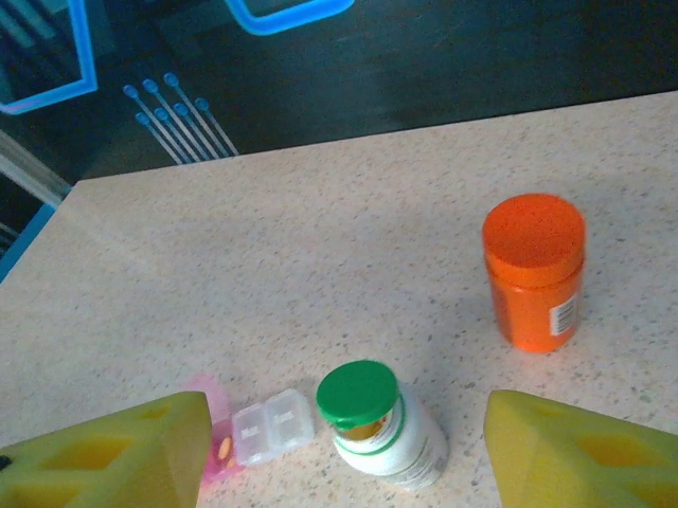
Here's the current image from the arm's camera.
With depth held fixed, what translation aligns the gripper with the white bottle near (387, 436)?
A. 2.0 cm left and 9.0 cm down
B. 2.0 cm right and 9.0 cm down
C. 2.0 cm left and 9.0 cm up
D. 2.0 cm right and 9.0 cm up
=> B
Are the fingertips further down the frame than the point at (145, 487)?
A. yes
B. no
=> B
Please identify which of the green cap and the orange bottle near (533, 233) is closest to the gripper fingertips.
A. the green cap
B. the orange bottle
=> A
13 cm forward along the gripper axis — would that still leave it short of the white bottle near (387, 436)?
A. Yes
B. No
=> B
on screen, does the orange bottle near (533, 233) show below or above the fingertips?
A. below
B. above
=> B
